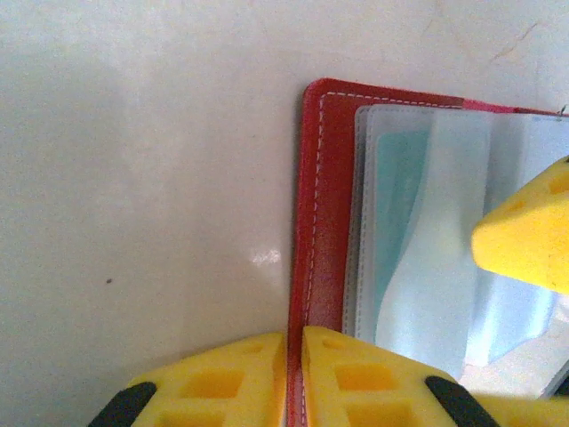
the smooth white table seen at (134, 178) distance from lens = 6.2 centimeters
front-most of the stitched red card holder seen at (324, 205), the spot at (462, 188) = the stitched red card holder seen at (324, 205)
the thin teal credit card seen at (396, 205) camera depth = 9.4 centimeters
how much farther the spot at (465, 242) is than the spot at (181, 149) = 4.8 centimeters
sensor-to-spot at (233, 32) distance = 6.7 centimeters
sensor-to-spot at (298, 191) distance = 8.3 centimeters
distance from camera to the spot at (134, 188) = 6.2 centimeters
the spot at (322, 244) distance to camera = 8.9 centimeters
